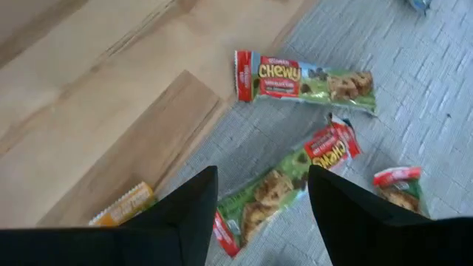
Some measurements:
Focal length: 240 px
How far does the hand have to reach forward to get level with the yellow-wrapped bar @ <121, 205>, in cm?
3.7 cm
Where is the yellow-wrapped bar @ <121, 205> left-right relative to the gripper fingers, and how far, in cm?
9.0 cm to the left
vertical offset of the yellow-wrapped bar @ <121, 205> from the tool axis in the end effector's frame, in cm?
4.6 cm down
